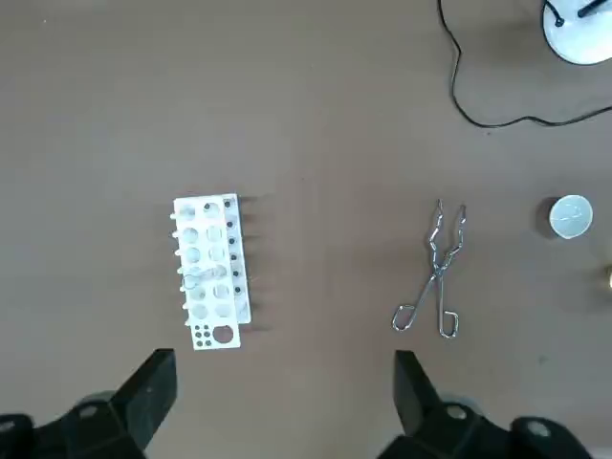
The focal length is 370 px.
Question: The test tube rack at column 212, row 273: how far in front of the fingers, along the direction the hand points? Use a full sentence.
Answer: The forward offset of the test tube rack from the gripper's fingertips along the tool axis is 367 millimetres.

Question: Left or right of the claw is the test tube rack? Use a full sentence.
Answer: Compared with the jaws, the test tube rack is off to the left.

